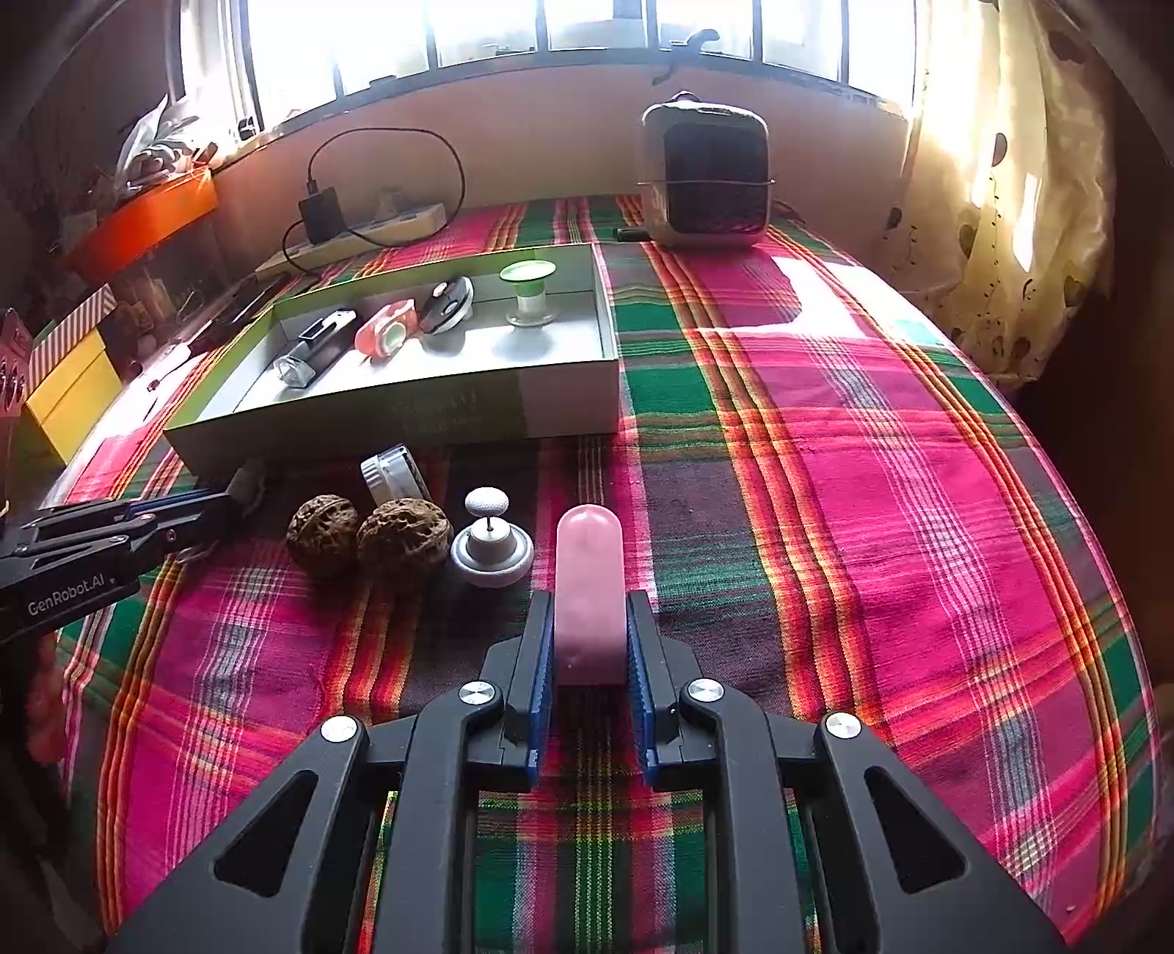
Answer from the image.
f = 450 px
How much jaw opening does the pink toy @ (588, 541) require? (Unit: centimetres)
It measures about 1.8 centimetres.
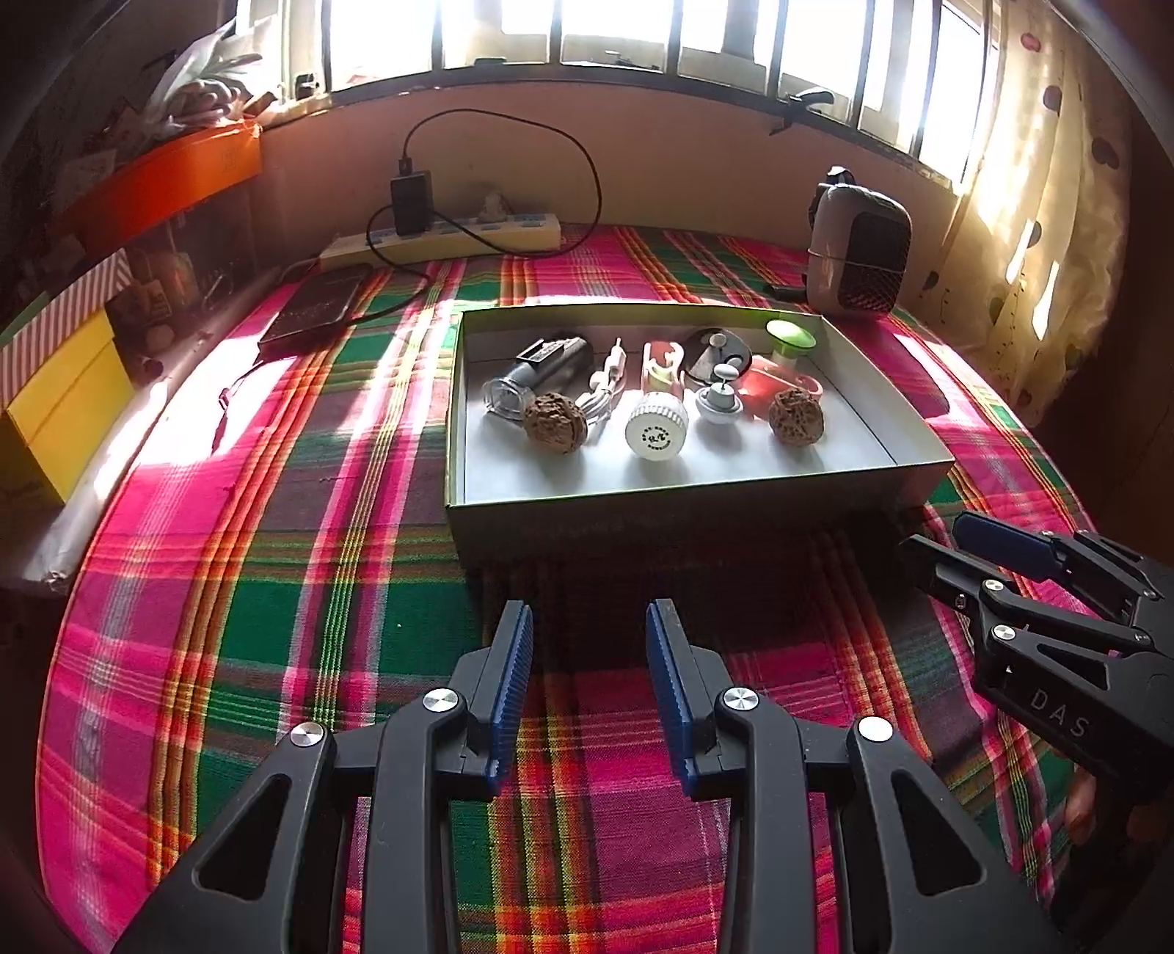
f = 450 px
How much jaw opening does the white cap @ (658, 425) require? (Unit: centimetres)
It measures about 2.6 centimetres.
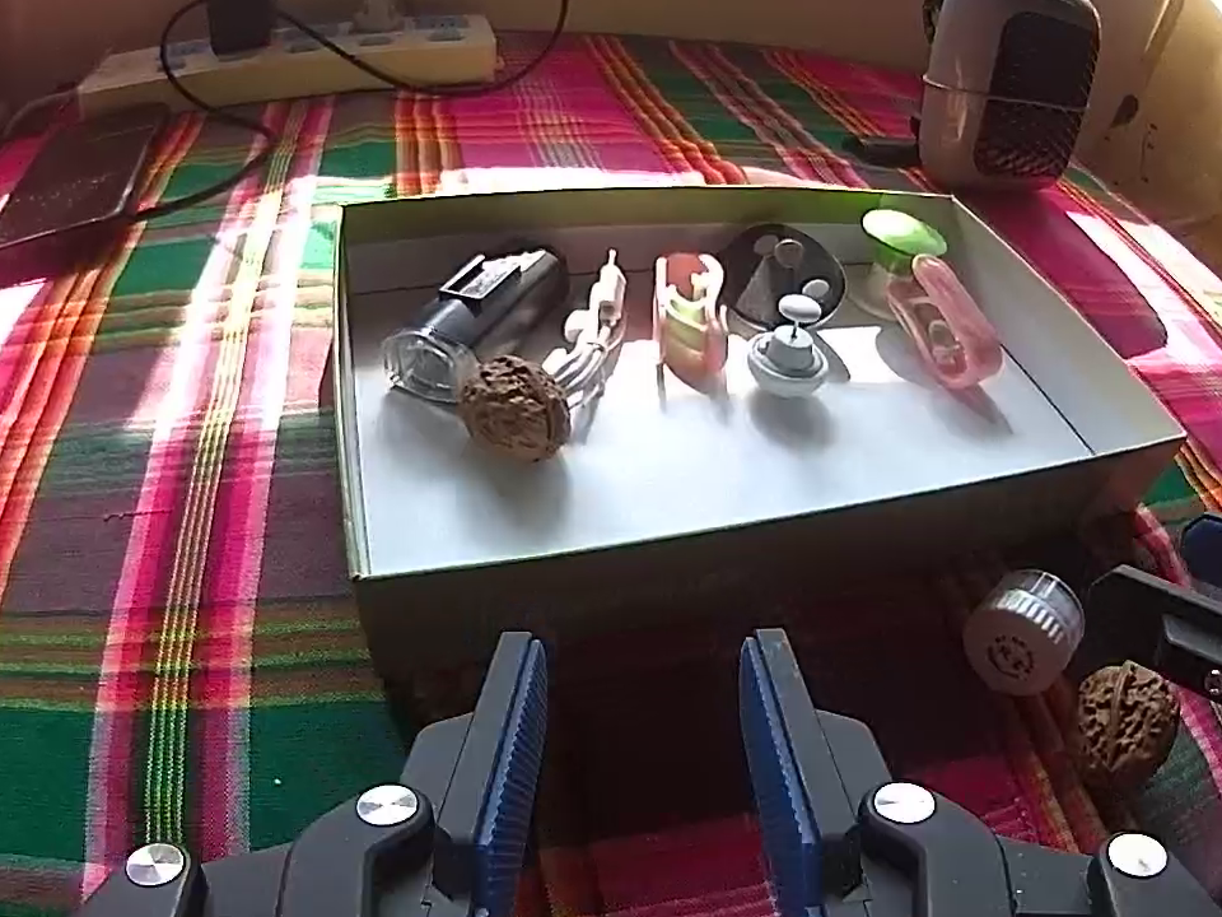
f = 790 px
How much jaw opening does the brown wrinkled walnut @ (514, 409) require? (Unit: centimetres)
It measures about 2.9 centimetres.
